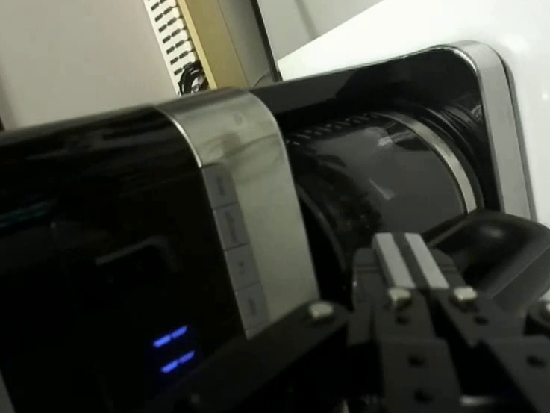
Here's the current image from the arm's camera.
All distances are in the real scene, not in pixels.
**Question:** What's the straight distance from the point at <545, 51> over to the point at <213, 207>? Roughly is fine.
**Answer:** ~277 mm.

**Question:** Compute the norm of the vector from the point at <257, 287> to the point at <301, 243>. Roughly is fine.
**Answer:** ~30 mm.

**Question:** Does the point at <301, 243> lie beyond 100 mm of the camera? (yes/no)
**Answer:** Yes.

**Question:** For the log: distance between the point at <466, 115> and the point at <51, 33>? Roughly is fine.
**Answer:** ~467 mm.

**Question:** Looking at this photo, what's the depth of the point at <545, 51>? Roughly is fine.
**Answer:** ~359 mm.

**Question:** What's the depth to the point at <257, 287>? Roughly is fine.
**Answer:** ~215 mm.

